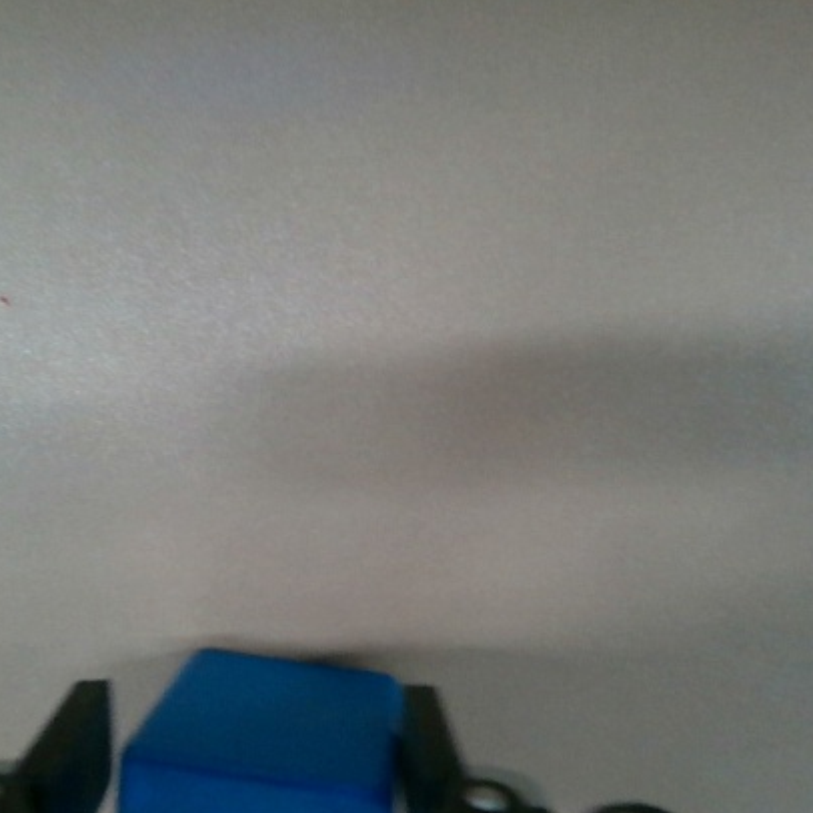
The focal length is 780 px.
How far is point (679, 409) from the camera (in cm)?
16.1
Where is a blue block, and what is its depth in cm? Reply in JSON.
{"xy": [259, 767], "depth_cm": 13.1}
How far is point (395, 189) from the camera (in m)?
0.163
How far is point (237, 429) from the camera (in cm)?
17.4
